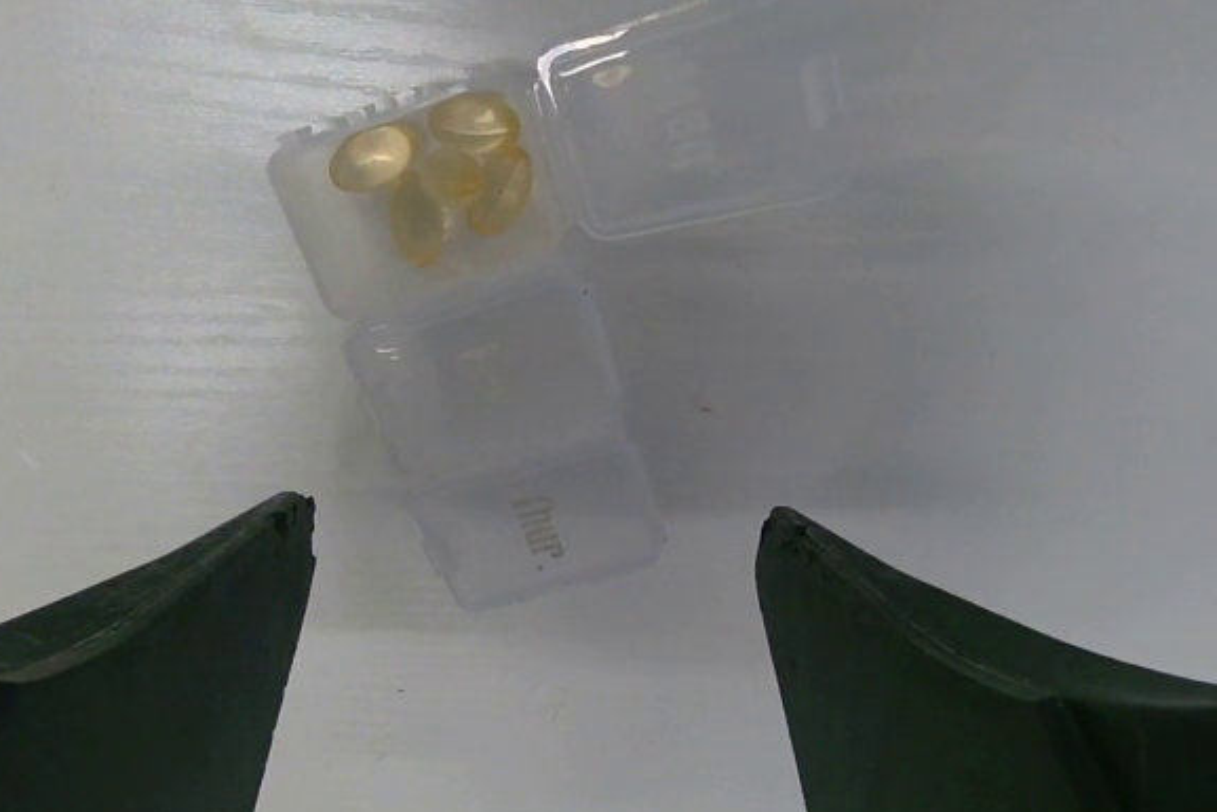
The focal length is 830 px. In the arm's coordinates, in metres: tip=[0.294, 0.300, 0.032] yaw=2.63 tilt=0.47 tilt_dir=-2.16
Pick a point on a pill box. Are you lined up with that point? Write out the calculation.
Pill box: at (684, 114)
Where the gripper would land: (528, 476)
Offset right in the picture ≈ 0.026 m
Offset up in the picture ≈ 0.068 m
Picture right, in the arm's axes = (cos(yaw), sin(yaw)) = (cos(2.63), sin(2.63)) = (-0.872, 0.490)
Picture up, in the arm's axes = (-sin(yaw), cos(yaw)) = (-0.490, -0.872)
Move = offset right * picture right + offset up * picture up = 0.026 * (-0.872, 0.490) + 0.068 * (-0.490, -0.872) = (-0.056, -0.047) m
Goal = tip + move = (0.294, 0.300) + (-0.056, -0.047) = (0.238, 0.253) m
Length of the move = sqrt((-0.056)^2 + (-0.047)^2) = 0.073 m
Lined up (within 0.02 m)? 0.073 >= 0.02, so no
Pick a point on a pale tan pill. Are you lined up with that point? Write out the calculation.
Pale tan pill: at (370, 157)
Where the gripper would land: (528, 476)
Offset right in the picture ≈ -0.027 m
Offset up in the picture ≈ 0.060 m
Picture right, in the arm's axes = (cos(yaw), sin(yaw)) = (cos(2.63), sin(2.63)) = (-0.872, 0.490)
Picture up, in the arm's axes = (-sin(yaw), cos(yaw)) = (-0.490, -0.872)
Move = offset right * picture right + offset up * picture up = -0.027 * (-0.872, 0.490) + 0.060 * (-0.490, -0.872) = (-0.006, -0.066) m
Goal = tip + move = (0.294, 0.300) + (-0.006, -0.066) = (0.288, 0.234) m
Length of the move = sqrt((-0.006)^2 + (-0.066)^2) = 0.066 m
Lined up (within 0.02 m)? 0.066 >= 0.02, so no
